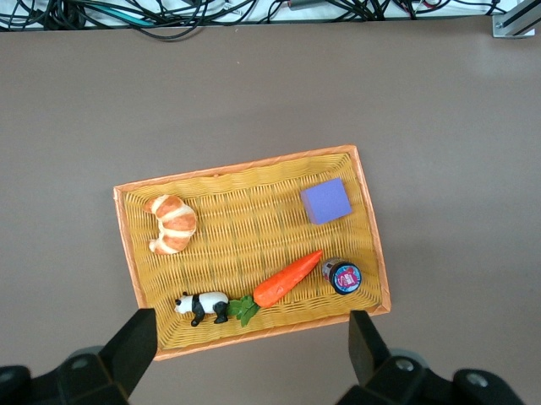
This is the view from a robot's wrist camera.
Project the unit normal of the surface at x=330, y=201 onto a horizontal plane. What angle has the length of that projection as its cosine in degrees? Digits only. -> 89
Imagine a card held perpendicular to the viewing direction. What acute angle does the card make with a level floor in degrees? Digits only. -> 3
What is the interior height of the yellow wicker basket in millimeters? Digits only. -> 62
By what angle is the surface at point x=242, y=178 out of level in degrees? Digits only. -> 64
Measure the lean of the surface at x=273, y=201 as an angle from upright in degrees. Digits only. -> 90
